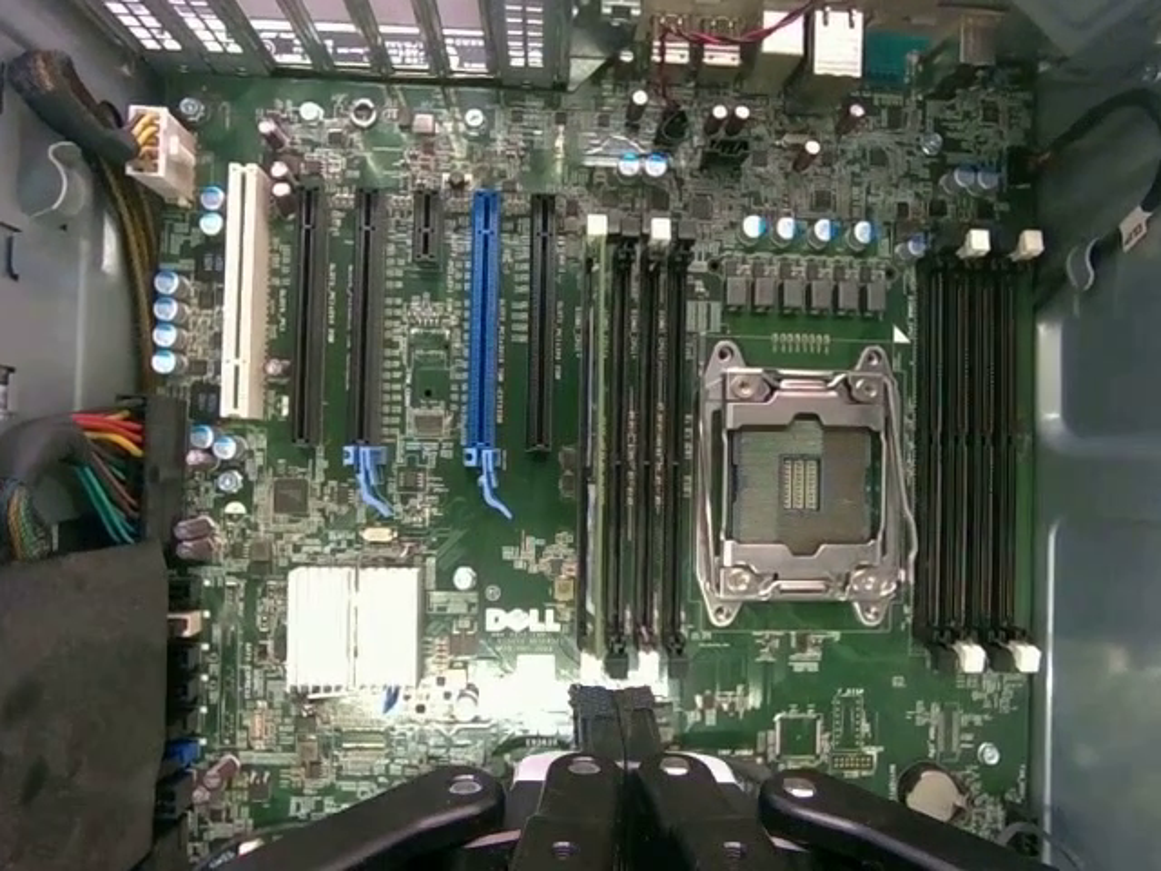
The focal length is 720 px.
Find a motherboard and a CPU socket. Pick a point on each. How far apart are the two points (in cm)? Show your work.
Motherboard: pixel (574, 385), depth: about 26.2 cm
CPU socket: pixel (804, 508), depth: about 26.3 cm
Gap in the image plane: about 9.6 cm
Depth gap = 26.3 - 26.2 = 0.1 cm
Distance = sqrt(gap in the image plane^2 + depth gap^2) = sqrt(9.6^2 + 0.1^2) = 9.6 cm
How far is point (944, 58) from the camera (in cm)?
26.0
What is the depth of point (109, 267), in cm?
23.8
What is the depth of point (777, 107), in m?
0.27
